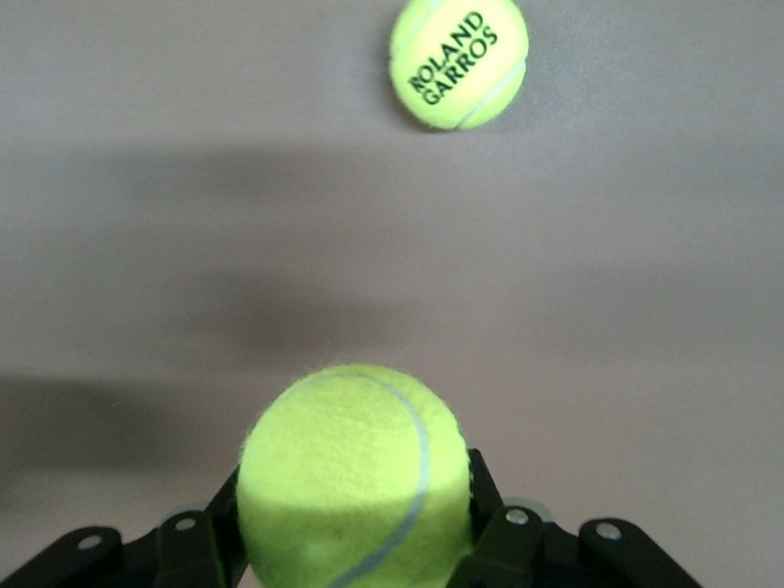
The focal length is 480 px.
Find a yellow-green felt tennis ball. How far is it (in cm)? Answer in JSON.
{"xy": [355, 495], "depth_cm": 10.9}
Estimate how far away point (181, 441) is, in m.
0.345
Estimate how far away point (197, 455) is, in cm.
34.8
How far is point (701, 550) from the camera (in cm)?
39.3
